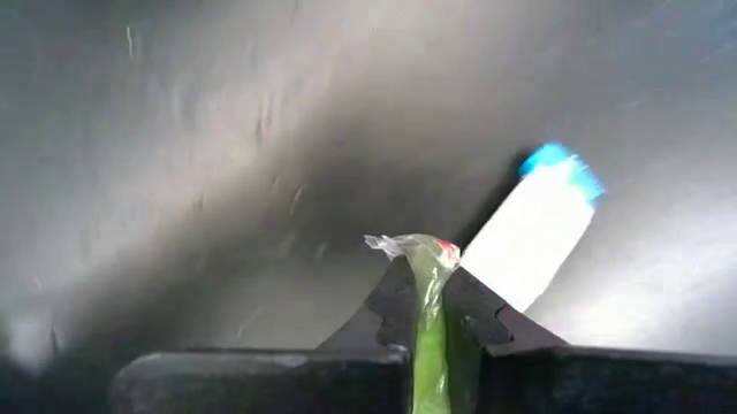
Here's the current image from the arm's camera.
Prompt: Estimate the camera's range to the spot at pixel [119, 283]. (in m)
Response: 0.135 m

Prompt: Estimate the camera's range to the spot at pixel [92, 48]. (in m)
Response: 0.122 m

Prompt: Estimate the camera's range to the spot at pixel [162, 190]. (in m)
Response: 0.132 m

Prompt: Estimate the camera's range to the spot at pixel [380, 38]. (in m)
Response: 0.134 m

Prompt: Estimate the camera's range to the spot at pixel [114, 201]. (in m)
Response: 0.130 m

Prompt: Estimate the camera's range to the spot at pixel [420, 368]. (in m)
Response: 0.079 m

